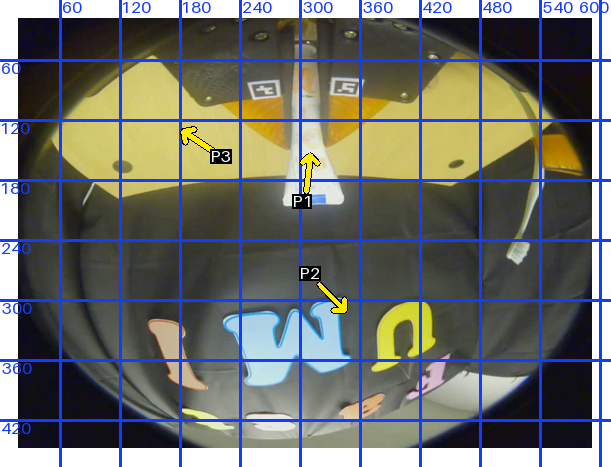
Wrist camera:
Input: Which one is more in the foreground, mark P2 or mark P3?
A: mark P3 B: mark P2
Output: A
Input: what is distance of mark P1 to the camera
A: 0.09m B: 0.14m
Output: B
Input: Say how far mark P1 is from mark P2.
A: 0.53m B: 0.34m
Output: A
